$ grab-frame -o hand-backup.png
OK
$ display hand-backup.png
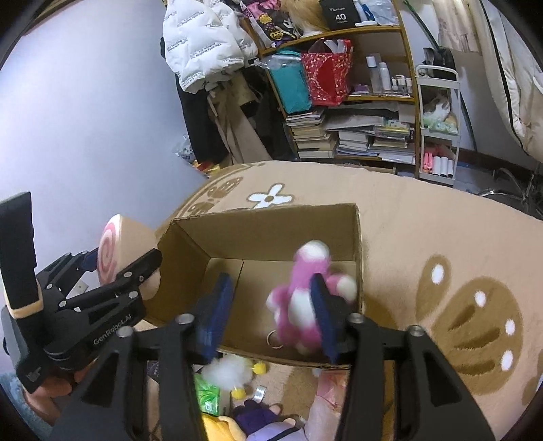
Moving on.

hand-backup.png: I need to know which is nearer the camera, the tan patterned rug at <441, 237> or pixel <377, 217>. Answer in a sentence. Measured from the camera, the closer of the tan patterned rug at <441, 237> and pixel <377, 217> is the tan patterned rug at <441, 237>.
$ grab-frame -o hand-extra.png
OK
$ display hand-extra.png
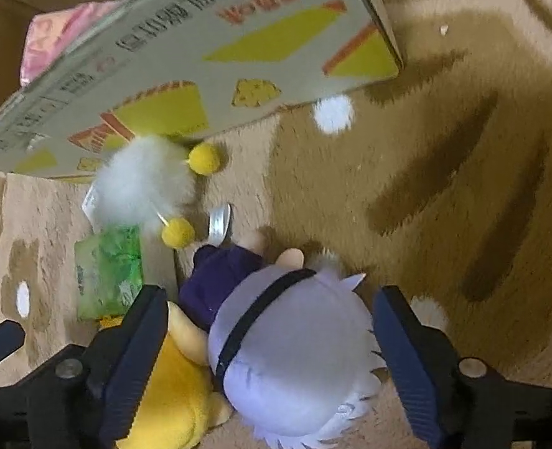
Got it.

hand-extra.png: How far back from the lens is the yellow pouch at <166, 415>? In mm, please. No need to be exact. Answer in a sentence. Measured from the camera, the yellow pouch at <166, 415> is 157 mm away.
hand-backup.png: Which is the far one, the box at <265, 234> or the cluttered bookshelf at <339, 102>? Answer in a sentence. Checking the box at <265, 234> against the cluttered bookshelf at <339, 102>, the farther from the camera turns out to be the cluttered bookshelf.
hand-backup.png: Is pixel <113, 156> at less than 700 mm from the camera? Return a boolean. false
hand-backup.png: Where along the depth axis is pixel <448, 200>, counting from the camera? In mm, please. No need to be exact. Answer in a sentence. Pixel <448, 200> sits 274 mm from the camera.
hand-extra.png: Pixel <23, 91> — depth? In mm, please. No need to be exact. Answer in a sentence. The estimated depth of pixel <23, 91> from the camera is 122 mm.
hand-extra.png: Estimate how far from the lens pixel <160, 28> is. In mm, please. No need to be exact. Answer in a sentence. Pixel <160, 28> has a depth from the camera of 105 mm.
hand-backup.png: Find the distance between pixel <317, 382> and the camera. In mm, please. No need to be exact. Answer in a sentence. The estimated depth of pixel <317, 382> from the camera is 184 mm.
